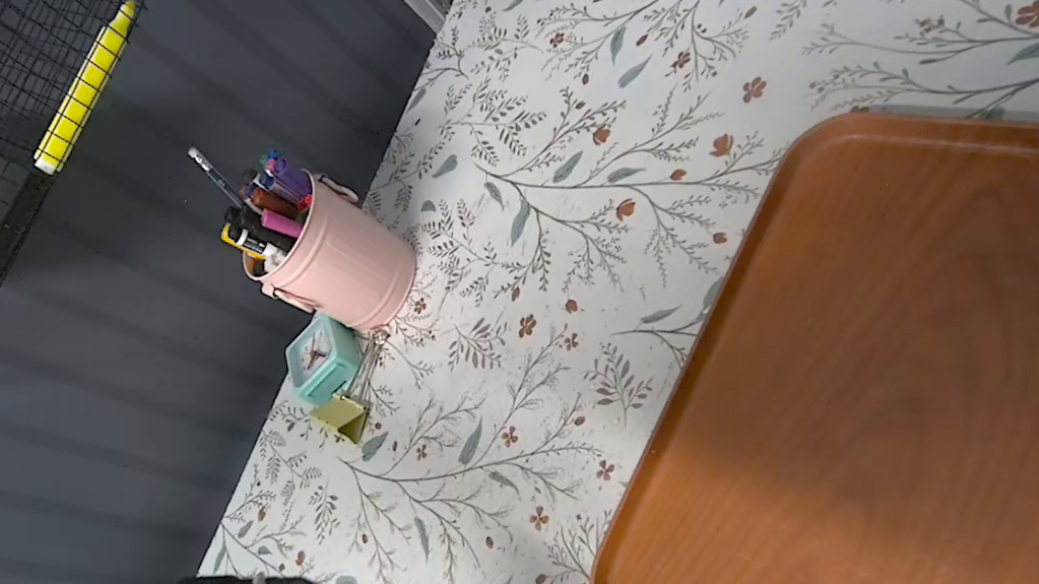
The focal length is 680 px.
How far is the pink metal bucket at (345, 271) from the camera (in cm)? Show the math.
True span ≈ 10.7 cm
Edge pixels: (298, 236), (405, 301)
Span in the image = √((405 - 298)² + (301 - 236)²) = 125 px
Depth = focal length × true span / span in the image = 680 × 10.7 / 125 = 58.2 cm
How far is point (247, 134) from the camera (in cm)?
67.1
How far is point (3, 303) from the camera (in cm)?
57.1
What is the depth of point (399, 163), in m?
0.691
